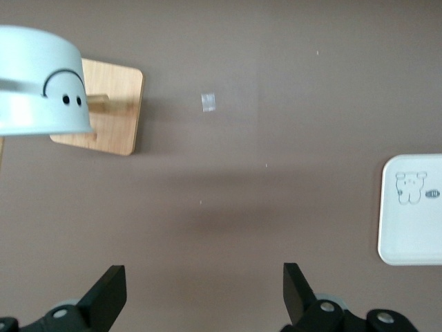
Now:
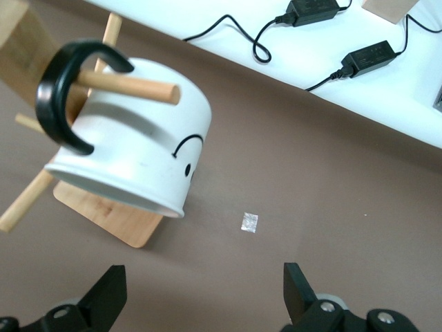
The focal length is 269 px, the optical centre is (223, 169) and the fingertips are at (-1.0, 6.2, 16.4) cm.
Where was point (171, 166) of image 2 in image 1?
[46, 104]
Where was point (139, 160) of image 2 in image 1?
[19, 109]
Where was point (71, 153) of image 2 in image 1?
out of view
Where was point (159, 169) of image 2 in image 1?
[38, 109]
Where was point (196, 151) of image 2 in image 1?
[67, 82]
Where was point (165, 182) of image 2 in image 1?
[48, 115]
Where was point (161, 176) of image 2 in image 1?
[43, 113]
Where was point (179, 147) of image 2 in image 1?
[46, 88]
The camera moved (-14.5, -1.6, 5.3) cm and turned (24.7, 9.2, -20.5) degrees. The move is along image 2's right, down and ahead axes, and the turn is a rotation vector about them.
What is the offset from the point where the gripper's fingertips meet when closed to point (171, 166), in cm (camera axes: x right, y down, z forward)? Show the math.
Same point in image 1: (46, 104)
Lens distortion: small
With the camera's turn undone = (46, 104) rotated by (-24.7, -9.2, 20.5) degrees = (8, 149)
Shift in x = 8 − 171 = -163 px
Pixels from centre = 8 − 223 = -215 px
Depth = (focal length × move right − pixels from centre × move ahead) ÷ shift = (269 × (-14.5) − (-215) × 5.3) ÷ (-163) = (-3900.5 − (-1139.5)) ÷ (-163) = -2761 ÷ (-163) = 16.9 cm
Right of the camera = (x − centre x) × depth ÷ focal length = (171 − 223) × 16.9 ÷ 269 = -3.3 cm
Down from the camera = (y − centre y) × depth ÷ focal length = (166 − 169) × 16.9 ÷ 269 = -0.2 cm
From the fingertips = (right, down, depth) − fingertips = (-3.3, -0.2, 16.9) − (-1.0, 6.2, 16.4) = (-2.3, -6.4, 0.5) cm
If I closed now, would that point be between the fingertips? no
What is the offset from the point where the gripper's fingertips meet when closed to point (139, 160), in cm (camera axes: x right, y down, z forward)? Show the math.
Same point in image 1: (19, 109)
Lens distortion: small
With the camera's turn undone = (19, 109) rotated by (-24.7, -9.2, 20.5) degrees = (-24, 143)
Shift in x = -24 − 139 = -163 px
Pixels from centre = -24 − 223 = -247 px
Depth = (focal length × move right − pixels from centre × move ahead) ÷ shift = (269 × (-14.5) − (-247) × 5.3) ÷ (-163) = (-3900.5 − (-1309.1)) ÷ (-163) = -2591.4 ÷ (-163) = 15.9 cm
Right of the camera = (x − centre x) × depth ÷ focal length = (139 − 223) × 15.9 ÷ 269 = -5.0 cm
Down from the camera = (y − centre y) × depth ÷ focal length = (160 − 169) × 15.9 ÷ 269 = -0.5 cm
From the fingertips = (right, down, depth) − fingertips = (-5.0, -0.5, 15.9) − (-1.0, 6.2, 16.4) = (-4.0, -6.7, -0.5) cm
If I closed now, would that point be between the fingertips? no
